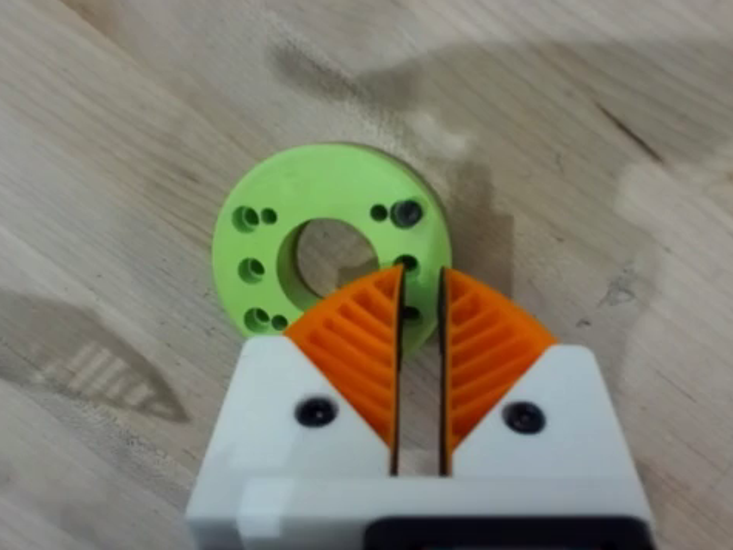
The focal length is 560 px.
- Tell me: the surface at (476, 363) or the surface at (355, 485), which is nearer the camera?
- The surface at (355, 485), it seems.
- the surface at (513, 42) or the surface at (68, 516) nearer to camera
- The surface at (513, 42).
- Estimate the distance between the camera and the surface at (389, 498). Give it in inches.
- Approximately 3.9 in.
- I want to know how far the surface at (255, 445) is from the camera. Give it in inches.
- 4.4 in.
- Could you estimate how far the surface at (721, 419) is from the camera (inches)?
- The depth is 8.4 in.
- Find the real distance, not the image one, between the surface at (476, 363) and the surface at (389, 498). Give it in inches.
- Best guess: 1.9 in.
